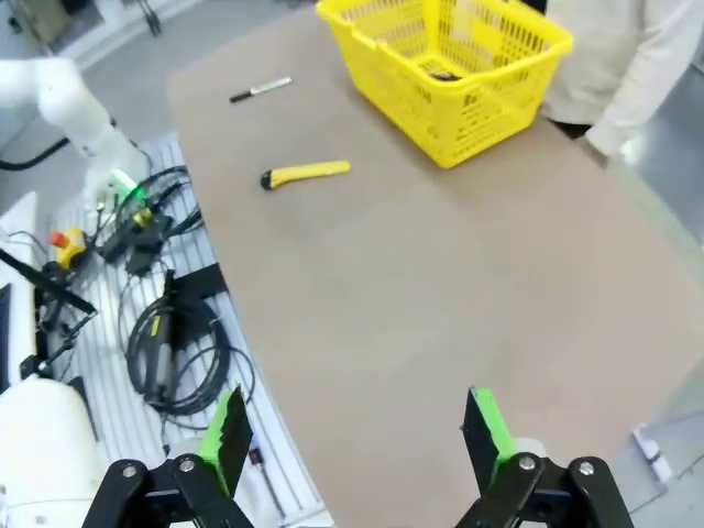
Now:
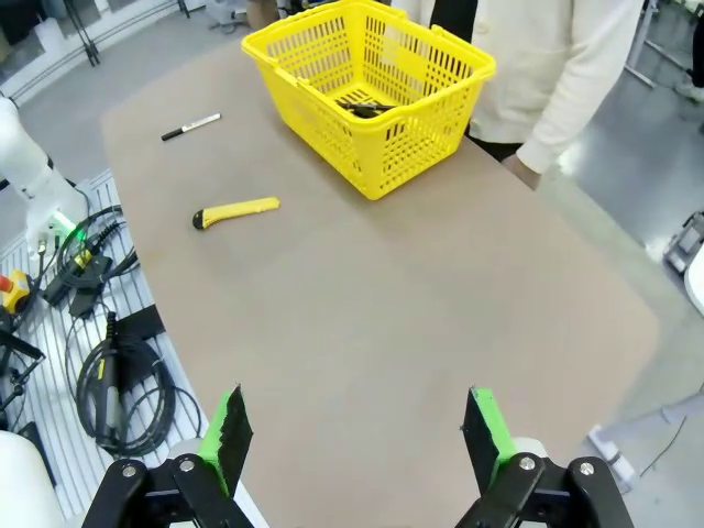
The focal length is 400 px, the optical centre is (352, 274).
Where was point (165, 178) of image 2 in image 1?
[232, 139]
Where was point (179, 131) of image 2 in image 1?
[248, 93]
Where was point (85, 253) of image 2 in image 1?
[145, 211]
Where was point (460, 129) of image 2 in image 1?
[535, 103]
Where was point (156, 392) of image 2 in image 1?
[211, 351]
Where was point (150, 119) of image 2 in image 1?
[217, 81]
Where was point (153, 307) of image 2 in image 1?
[215, 266]
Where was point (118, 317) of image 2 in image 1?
[176, 275]
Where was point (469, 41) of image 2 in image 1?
[544, 17]
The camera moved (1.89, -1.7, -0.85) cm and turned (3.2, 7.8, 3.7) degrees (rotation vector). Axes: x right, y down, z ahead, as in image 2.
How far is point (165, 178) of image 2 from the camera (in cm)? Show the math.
In image 1: (232, 139)
Lens distortion: too large to triangulate
Estimated depth ~ 68.9 cm
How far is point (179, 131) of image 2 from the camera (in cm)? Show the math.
In image 1: (248, 93)
Lens distortion: too large to triangulate
Estimated depth ~ 74.9 cm
